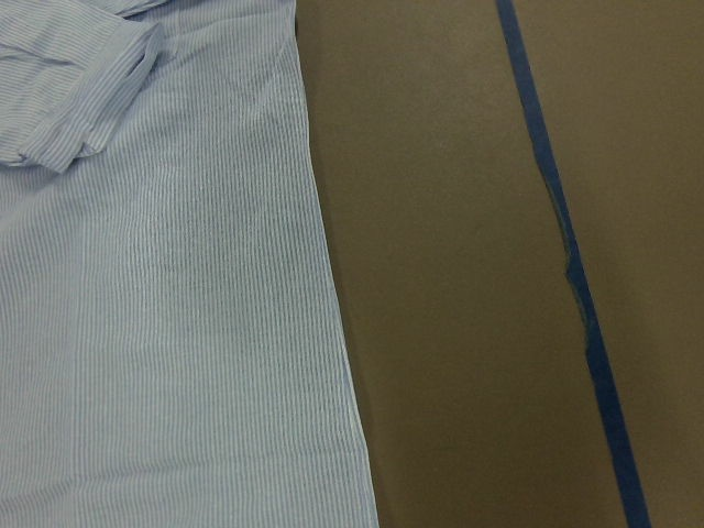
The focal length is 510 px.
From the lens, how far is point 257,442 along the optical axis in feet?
0.869

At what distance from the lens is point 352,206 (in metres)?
0.291

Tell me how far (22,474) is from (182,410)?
0.097 metres

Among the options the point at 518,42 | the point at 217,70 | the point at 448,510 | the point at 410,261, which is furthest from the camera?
the point at 217,70

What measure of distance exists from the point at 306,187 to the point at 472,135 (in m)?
0.099

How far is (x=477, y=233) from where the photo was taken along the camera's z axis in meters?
0.275

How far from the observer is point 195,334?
286mm

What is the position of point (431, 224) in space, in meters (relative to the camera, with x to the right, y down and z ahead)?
(0.043, -0.021, 0.280)

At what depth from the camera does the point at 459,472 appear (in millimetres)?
247

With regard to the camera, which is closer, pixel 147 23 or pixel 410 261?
pixel 410 261

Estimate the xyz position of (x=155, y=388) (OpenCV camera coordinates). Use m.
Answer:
(-0.110, 0.070, 0.282)

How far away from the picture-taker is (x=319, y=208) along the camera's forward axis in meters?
0.292

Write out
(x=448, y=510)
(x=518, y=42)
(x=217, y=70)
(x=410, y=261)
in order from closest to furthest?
(x=448, y=510), (x=410, y=261), (x=518, y=42), (x=217, y=70)

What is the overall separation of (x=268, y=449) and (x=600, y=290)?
187mm

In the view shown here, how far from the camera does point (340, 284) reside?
0.281 metres

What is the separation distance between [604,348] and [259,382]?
177 mm

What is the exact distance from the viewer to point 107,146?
31.6 cm

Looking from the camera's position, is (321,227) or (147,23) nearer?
(321,227)

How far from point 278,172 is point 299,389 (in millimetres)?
127

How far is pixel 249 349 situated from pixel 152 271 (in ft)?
0.254

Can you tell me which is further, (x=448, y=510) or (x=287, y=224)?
(x=287, y=224)

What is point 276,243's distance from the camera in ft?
0.952

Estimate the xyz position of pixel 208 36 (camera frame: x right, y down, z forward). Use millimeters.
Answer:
(-95, -149, 335)
